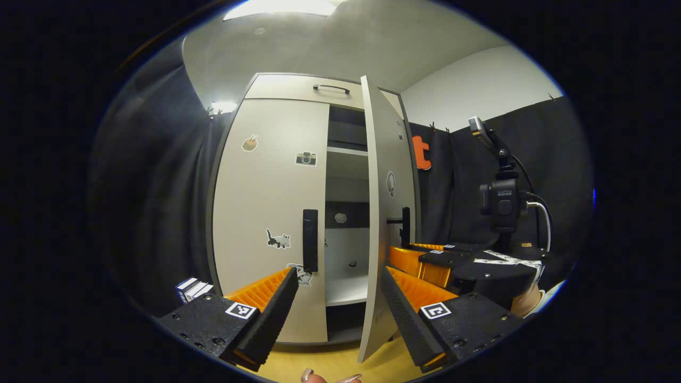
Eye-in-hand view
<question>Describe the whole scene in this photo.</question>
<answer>A fisheye view shows a tall, pale cabinet with dark handles and small stickers, its right door partly open to reveal shelves. Black and orange gripper parts reach in from the bottom, and dark curtains hang on both sides. More dark equipment with a camera-like device stands on the right.</answer>
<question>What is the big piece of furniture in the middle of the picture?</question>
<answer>A white cabinet</answer>
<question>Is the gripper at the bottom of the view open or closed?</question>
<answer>The gripper is open, with a wide gap between its fingers.</answer>
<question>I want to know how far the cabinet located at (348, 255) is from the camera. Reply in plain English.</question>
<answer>The distance between the lens and the cabinet located at (348, 255) is 679mm.</answer>
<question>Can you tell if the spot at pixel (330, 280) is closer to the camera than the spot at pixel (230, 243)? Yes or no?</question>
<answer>no</answer>
